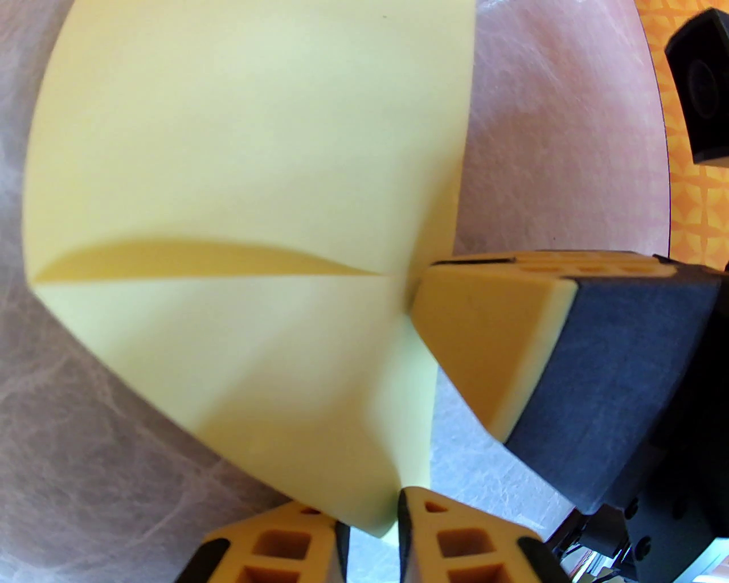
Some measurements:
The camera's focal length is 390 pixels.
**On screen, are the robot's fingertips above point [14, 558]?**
yes

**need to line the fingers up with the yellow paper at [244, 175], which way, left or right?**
left

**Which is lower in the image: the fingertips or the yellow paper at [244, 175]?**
the fingertips

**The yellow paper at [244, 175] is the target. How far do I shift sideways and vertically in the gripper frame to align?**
left 1.6 cm; up 7.4 cm

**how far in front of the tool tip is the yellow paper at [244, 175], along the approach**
approx. 0.8 cm

